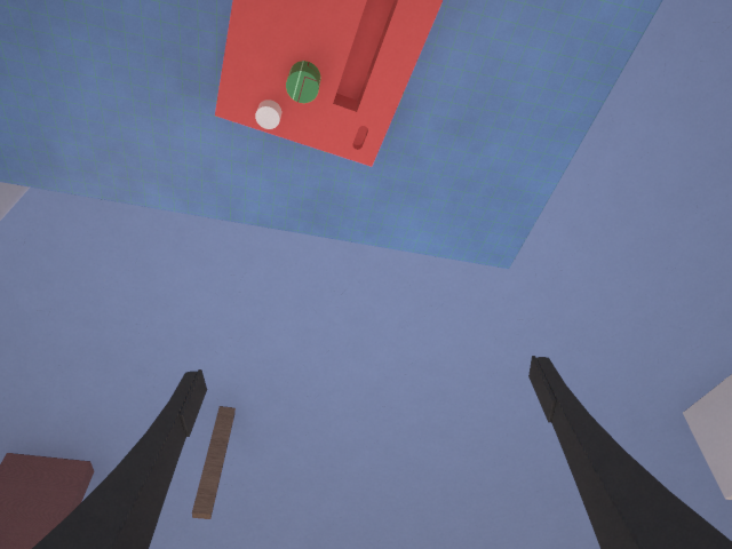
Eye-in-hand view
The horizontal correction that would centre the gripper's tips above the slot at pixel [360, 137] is 4cm.
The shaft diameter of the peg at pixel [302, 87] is 2cm.
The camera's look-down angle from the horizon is 46 degrees.
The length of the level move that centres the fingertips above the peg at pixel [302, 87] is 4cm.
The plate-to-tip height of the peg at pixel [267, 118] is 1cm.
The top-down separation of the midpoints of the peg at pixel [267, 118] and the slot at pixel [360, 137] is 6cm.
